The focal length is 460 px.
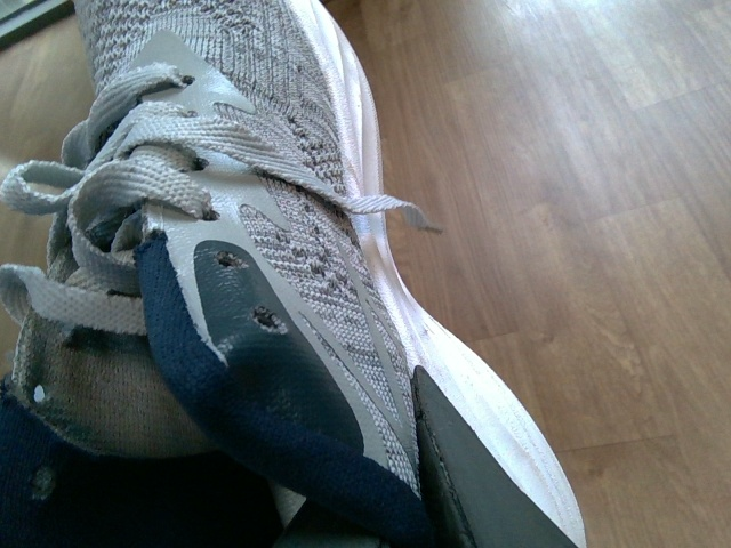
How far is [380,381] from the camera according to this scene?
79 mm

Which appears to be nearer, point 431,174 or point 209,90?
point 209,90

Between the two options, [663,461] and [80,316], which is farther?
[663,461]

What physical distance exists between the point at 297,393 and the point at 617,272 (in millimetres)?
537

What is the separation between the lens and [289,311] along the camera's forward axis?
0.237 feet

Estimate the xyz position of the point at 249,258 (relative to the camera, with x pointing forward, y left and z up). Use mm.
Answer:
(74, 19, 3)

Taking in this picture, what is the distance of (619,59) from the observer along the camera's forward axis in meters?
0.608

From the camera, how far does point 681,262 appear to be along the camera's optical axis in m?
0.493

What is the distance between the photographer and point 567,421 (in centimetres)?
48.0

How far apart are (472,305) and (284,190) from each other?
0.479 meters

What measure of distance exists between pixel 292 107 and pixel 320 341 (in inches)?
2.86

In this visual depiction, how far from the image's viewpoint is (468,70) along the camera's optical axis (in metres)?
0.694

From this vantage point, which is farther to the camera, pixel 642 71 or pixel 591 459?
pixel 642 71

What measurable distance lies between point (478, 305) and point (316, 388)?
1.643 ft

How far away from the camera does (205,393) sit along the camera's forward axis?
5.9 cm

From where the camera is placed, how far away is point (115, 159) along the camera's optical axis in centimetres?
8.4

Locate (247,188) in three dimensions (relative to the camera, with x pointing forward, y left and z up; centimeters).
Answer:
(8.7, 2.3, 1.7)
